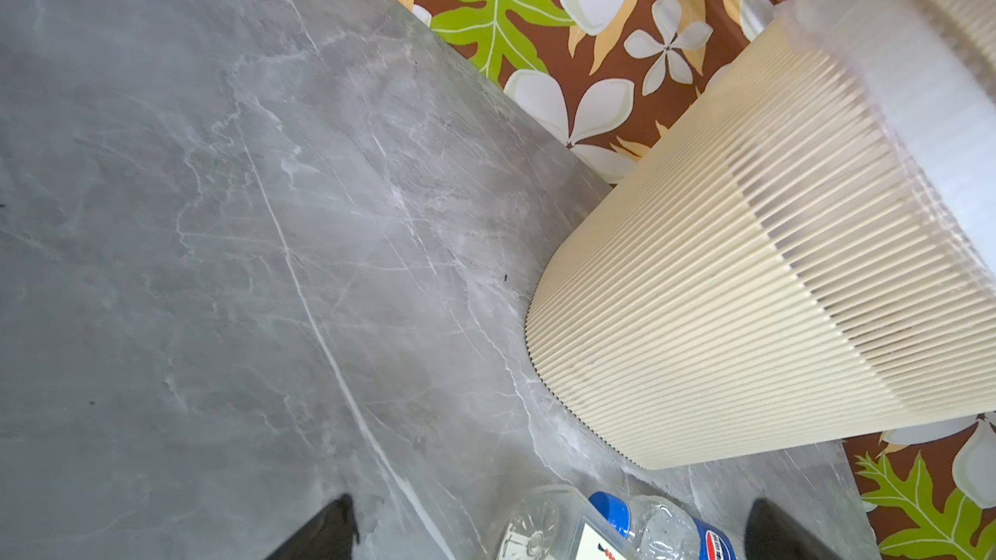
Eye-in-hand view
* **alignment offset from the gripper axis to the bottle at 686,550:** 0.095 m right / 0.174 m down
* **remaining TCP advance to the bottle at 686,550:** 0.106 m
